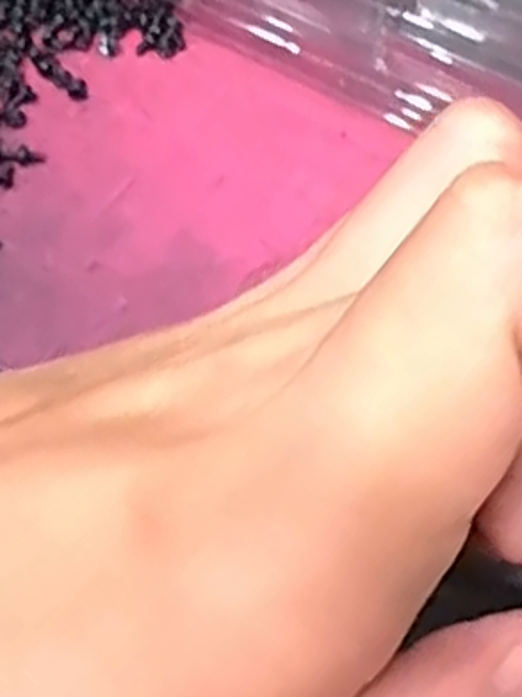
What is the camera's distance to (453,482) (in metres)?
0.099

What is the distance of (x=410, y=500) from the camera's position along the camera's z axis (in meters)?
0.099

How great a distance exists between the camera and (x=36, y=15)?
0.299 m

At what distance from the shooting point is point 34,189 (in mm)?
283

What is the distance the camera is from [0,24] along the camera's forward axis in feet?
0.989

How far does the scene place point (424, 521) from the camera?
0.330 ft

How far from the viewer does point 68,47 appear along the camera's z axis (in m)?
0.297

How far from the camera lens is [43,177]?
0.929ft

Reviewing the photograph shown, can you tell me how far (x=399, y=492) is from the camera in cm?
9.8
